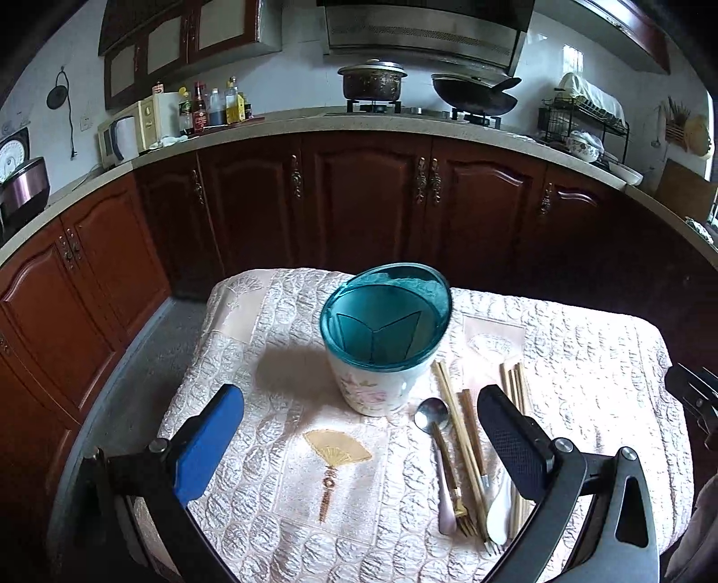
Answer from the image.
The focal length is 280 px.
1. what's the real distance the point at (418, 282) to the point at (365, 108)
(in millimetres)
around 911 mm
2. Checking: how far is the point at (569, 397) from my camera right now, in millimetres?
around 287 mm
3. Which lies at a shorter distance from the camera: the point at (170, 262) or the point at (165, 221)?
the point at (165, 221)
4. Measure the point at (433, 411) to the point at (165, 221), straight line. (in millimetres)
around 1213 mm
